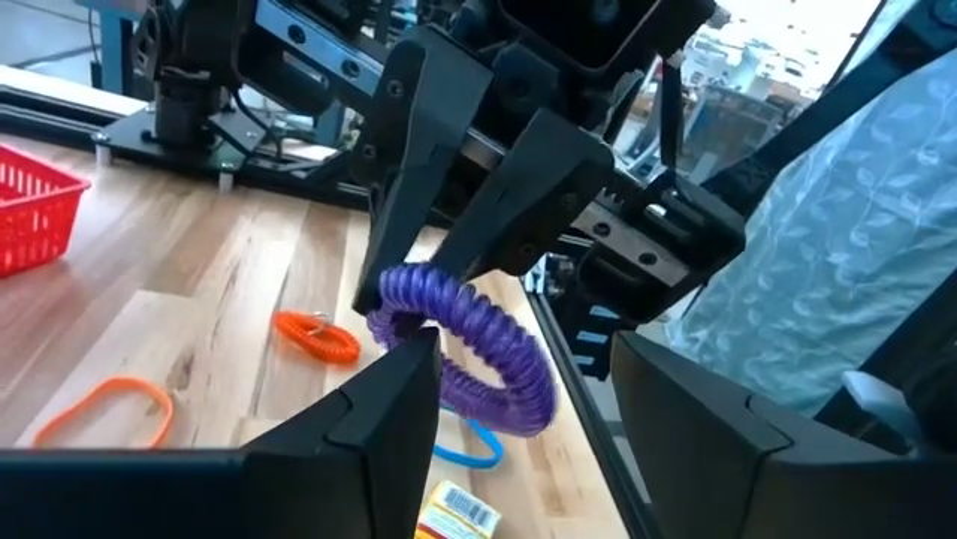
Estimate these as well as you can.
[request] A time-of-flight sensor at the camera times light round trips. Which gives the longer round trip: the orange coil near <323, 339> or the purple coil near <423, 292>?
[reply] the orange coil
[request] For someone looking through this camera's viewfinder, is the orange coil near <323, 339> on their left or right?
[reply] left
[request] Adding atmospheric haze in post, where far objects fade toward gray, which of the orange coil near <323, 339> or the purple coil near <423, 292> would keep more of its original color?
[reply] the purple coil
